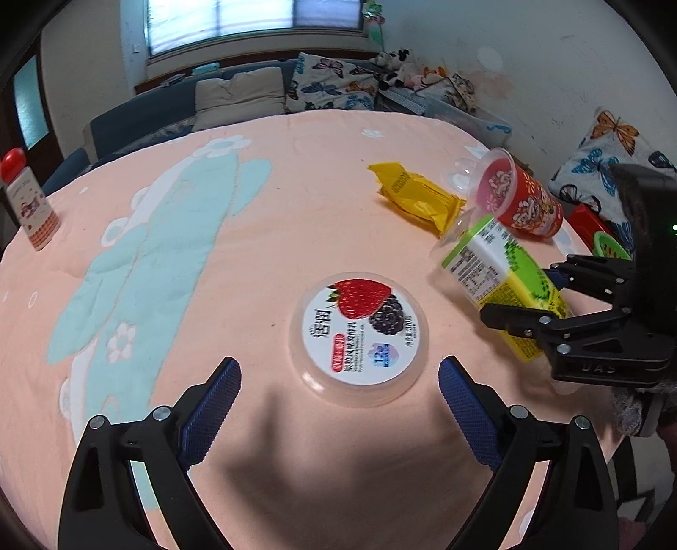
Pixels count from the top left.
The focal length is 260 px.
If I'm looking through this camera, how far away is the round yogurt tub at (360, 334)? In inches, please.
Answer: 6.2 inches
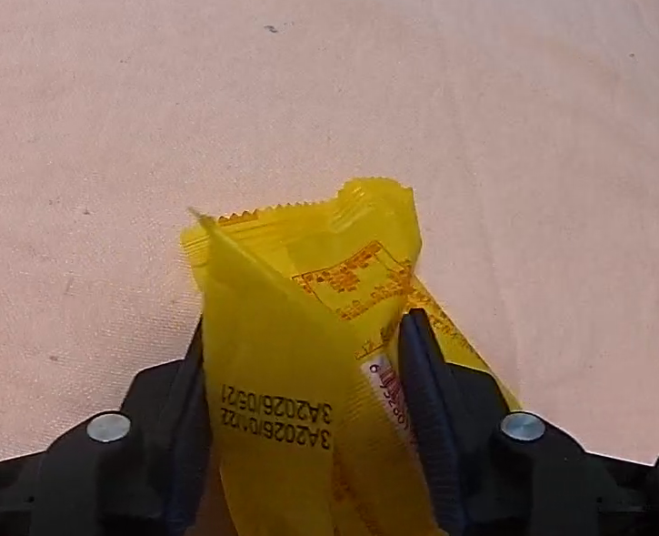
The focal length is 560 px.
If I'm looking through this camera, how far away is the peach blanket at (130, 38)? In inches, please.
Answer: 5.9 inches
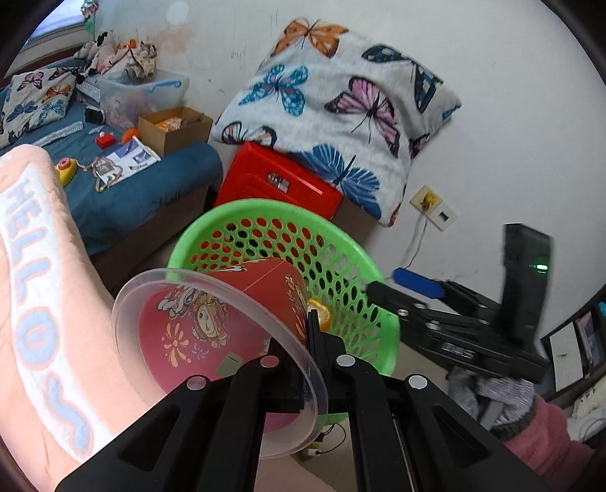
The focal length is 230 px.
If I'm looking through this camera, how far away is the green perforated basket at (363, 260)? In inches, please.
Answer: 12.7 inches
